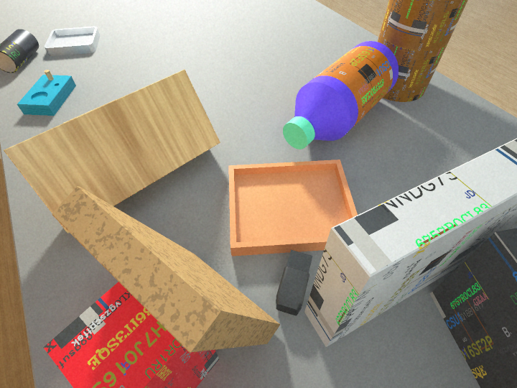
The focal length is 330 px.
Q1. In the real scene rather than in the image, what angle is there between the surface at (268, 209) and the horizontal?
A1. 0°

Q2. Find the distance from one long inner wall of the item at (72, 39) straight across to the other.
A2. 2.1 inches

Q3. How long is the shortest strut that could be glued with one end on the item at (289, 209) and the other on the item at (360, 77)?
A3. 0.5 inches

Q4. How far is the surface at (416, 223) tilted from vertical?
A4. 90°

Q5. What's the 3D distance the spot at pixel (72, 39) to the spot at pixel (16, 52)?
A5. 3.5 inches

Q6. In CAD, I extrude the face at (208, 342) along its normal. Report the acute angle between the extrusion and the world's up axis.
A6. 90°

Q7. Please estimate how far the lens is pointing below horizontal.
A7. 51°

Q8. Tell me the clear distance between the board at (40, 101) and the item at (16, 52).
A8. 2.1 inches

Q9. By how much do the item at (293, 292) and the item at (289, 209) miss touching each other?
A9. 0.2 inches

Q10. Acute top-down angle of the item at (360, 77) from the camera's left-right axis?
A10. 50°

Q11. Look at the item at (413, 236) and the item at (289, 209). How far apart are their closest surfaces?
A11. 0.9 inches

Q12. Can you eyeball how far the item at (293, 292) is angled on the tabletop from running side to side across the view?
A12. 72°

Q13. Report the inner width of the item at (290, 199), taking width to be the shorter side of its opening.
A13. 3.3 inches

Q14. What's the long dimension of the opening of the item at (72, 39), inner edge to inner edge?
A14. 2.4 inches

